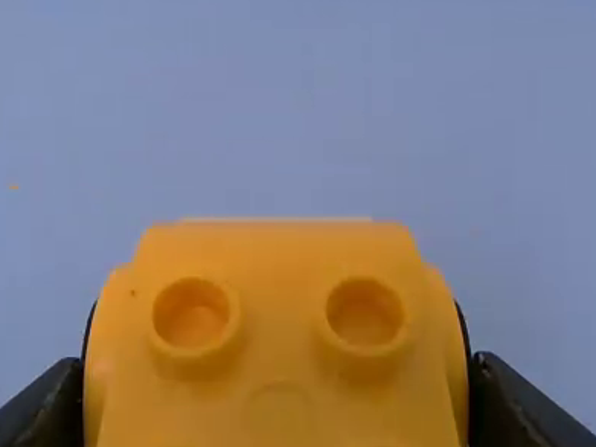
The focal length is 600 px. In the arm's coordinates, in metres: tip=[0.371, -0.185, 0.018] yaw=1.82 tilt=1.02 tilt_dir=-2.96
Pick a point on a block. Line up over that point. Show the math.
Block: at (278, 411)
Going straight down, the gripper lands at: (280, 391)
Gap right in the image ≈ -0.002 m
Gap up in the image ≈ -0.007 m
Image right, in the arm's axes = (cos(yaw), sin(yaw)) = (cos(1.82), sin(1.82)) = (-0.247, 0.969)
Image up, in the arm's axes = (-sin(yaw), cos(yaw)) = (-0.969, -0.247)
Move = gap right · image right + gap up · image up = -0.002 · (-0.247, 0.969) + (-0.007) · (-0.969, -0.247) = (0.007, 0.000) m
Target = tip + move = (0.371, -0.185) + (0.007, 0.000) = (0.378, -0.185) m
Distance to move = √(0.007² + 0.000²) = 0.007 m
Lined up before moving (within 0.02 m)? 0.007 < 0.02, so yes
